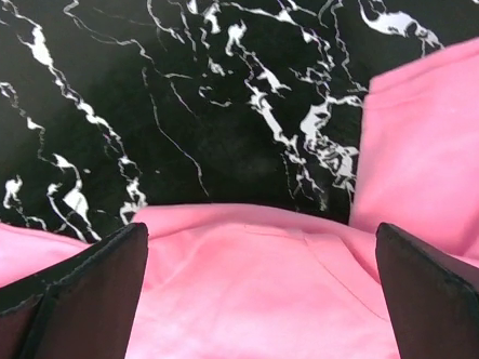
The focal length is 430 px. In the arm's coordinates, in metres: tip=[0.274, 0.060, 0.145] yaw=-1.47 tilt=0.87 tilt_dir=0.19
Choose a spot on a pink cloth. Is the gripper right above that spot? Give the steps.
Pink cloth: at (264, 332)
Where the gripper would land: (281, 210)
Error right in the image ≈ -0.012 m
Error up in the image ≈ -0.078 m
Image right, in the arm's axes = (cos(yaw), sin(yaw)) = (cos(-1.47), sin(-1.47)) = (0.101, -0.995)
Image up, in the arm's axes = (-sin(yaw), cos(yaw)) = (0.995, 0.101)
Move = error right × image right + error up × image up = -0.012 × (0.101, -0.995) + (-0.078) × (0.995, 0.101) = (-0.079, 0.004) m
Target = tip + move = (0.274, 0.060) + (-0.079, 0.004) = (0.195, 0.064) m
Distance to move = √((-0.079)² + 0.004²) = 0.079 m
Lined up (within 0.02 m)? 0.079 ≥ 0.02, so no
